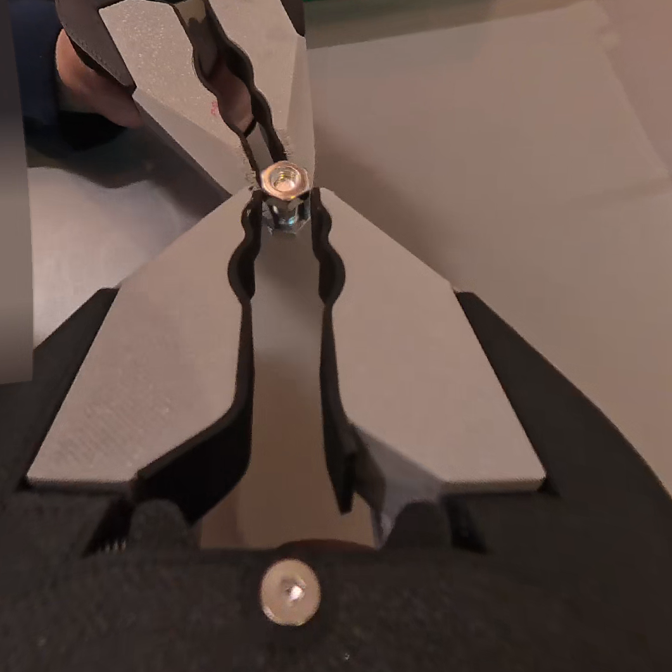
If I'm looking through this camera, how far away is the bolt at x=282, y=216, in cm? The bolt at x=282, y=216 sits about 14.6 centimeters away.
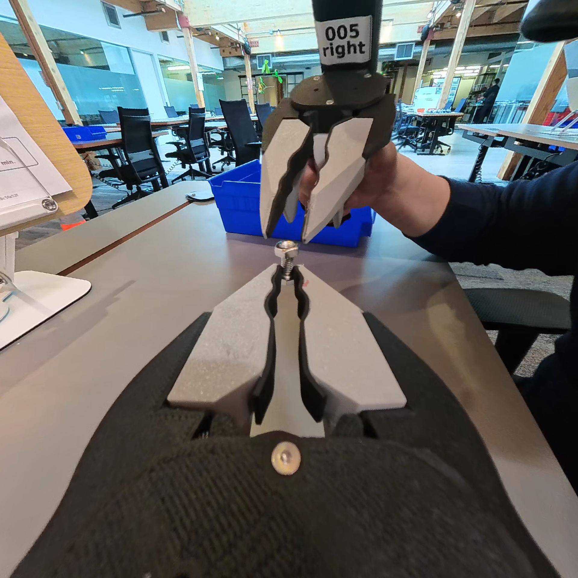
If I'm looking through this camera, how far away is the grey table at x=156, y=281, in cm? The grey table at x=156, y=281 sits about 36.2 centimeters away.
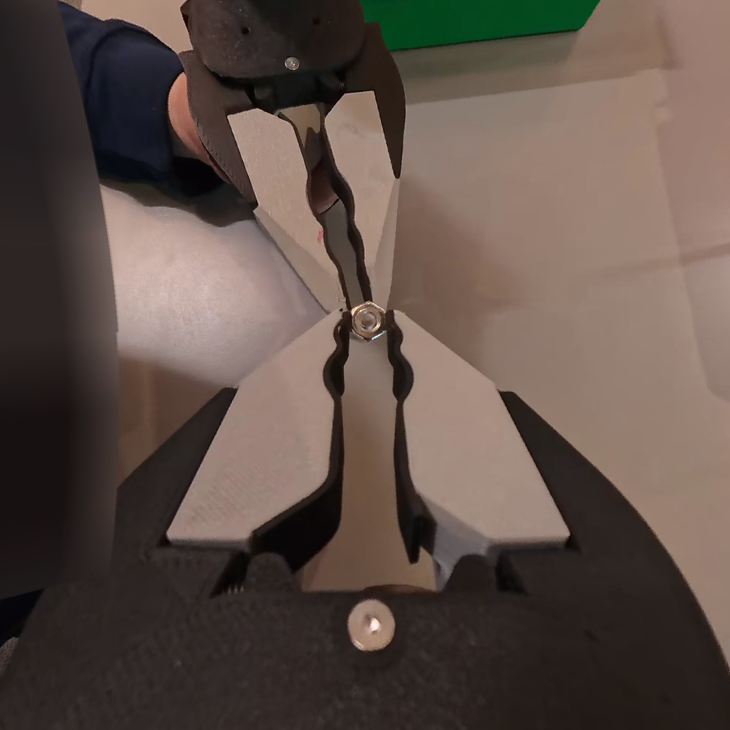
If I'm looking through this camera, how far away is the nut at x=367, y=321, in cm? The nut at x=367, y=321 sits about 15.2 centimeters away.
